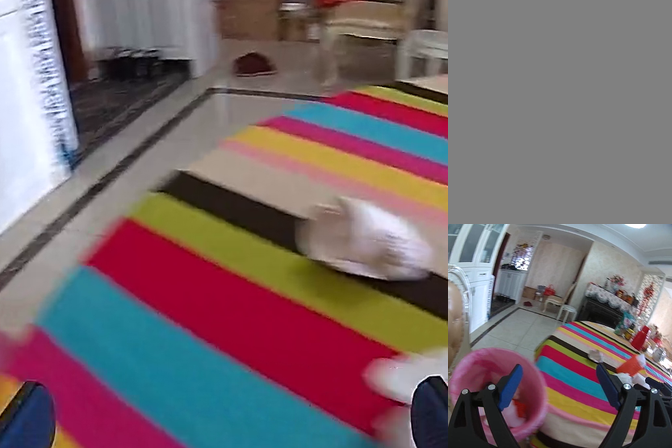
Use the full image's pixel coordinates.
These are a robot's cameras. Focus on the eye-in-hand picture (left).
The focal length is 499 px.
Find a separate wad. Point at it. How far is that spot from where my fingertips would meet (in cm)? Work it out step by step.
Where the fingertips would meet: pixel (238, 392), depth ~ 12.9 cm
Separate wad: pixel (364, 249), depth ~ 33.0 cm
Ahead = object depth - fingertip depth = 33.0 - 12.9 = 20.1 cm
Right of the fingertips ~ 8.7 cm
Down from the fingertips ~ -4.1 cm
Straight-line distance = sqrt(ahead**2 + right**2 + down**2) = sqrt(20.1**2 + 8.7**2 + (-4.1)**2) = 22.3 cm
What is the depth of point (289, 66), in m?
3.228
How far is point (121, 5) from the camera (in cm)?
297.6
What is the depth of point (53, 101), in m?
2.025
